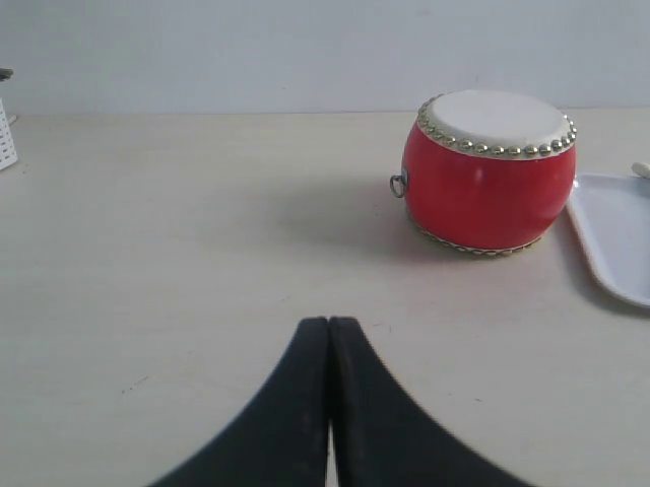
**If you stretched a string from the spot at pixel x=208, y=178 straight to the drum at x=489, y=188, how long would it be?
[1] 24.8 inches
[2] 7.4 inches
[3] 16.6 inches
[4] 11.1 inches**
4

**So how far away from us is the spot at pixel x=395, y=408 in this picture?
[1] 3.1 inches
[2] 1.4 inches**
1

**how far away is the spot at pixel x=161, y=153 from the camera in this shot
[1] 5.5 inches
[2] 2.7 inches
[3] 11.0 inches
[4] 22.0 inches**
4

**Determine whether the drum at x=489, y=188 is located at a distance greater than 30 inches from the camera.
[1] No
[2] Yes**
1

**What's the depth to the spot at pixel x=208, y=178?
[1] 20.4 inches
[2] 34.6 inches
[3] 7.0 inches
[4] 12.0 inches**
1

**Determine whether the spot at pixel x=110, y=56 is located at a distance greater than 9.6 inches from the camera.
[1] Yes
[2] No**
1

**Let me know the depth of the spot at pixel x=585, y=136.
[1] 23.7 inches
[2] 45.4 inches
[3] 12.4 inches**
1

**How far is the spot at pixel x=544, y=228 from me, looking through this camera?
[1] 4.3 inches
[2] 16.3 inches
[3] 8.4 inches**
2

